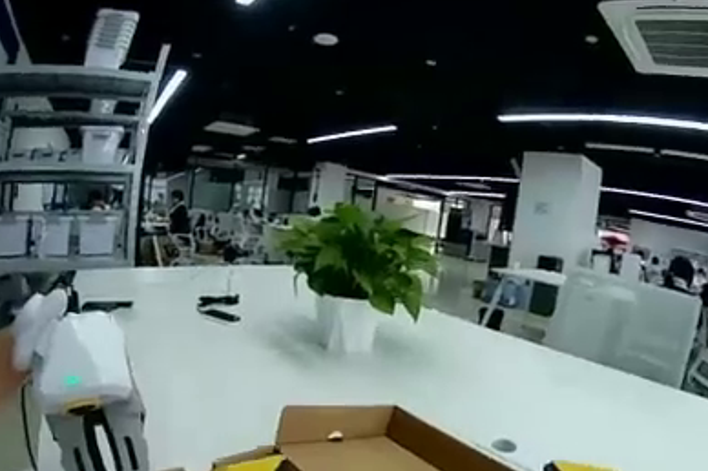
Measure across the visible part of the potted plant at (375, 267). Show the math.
Physical size ~ 24.8 cm
Opposite edges: (318, 293), (425, 246)
Size in the image = sqrt((425 - 318)**2 + (293 - 246)**2) = 117 px
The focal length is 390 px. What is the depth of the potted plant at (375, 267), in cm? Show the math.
Depth = focal length * physical size / size in the image = 390 * 24.8 / 117 = 82.7 cm
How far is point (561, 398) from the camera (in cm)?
73.1
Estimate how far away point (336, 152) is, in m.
5.145
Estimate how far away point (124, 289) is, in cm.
104.7
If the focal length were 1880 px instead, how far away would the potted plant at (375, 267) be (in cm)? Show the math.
Depth = focal length * physical size / size in the image = 1880 * 24.8 / 117 = 398.5 cm
